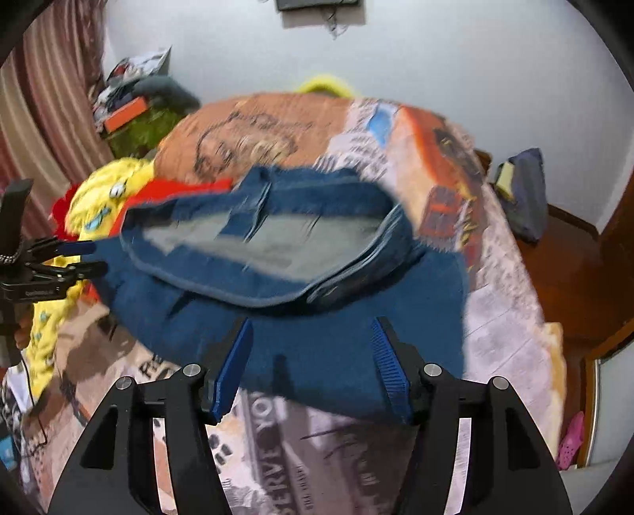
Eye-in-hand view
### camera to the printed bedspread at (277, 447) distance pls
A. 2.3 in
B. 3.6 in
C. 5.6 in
C

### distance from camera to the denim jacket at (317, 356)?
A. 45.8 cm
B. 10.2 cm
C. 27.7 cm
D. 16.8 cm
D

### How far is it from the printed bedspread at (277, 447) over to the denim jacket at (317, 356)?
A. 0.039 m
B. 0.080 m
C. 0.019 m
B

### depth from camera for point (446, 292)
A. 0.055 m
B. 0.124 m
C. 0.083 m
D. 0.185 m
D

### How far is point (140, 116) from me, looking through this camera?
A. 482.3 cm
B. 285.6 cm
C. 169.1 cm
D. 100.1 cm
D

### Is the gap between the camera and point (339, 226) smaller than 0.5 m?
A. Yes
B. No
A

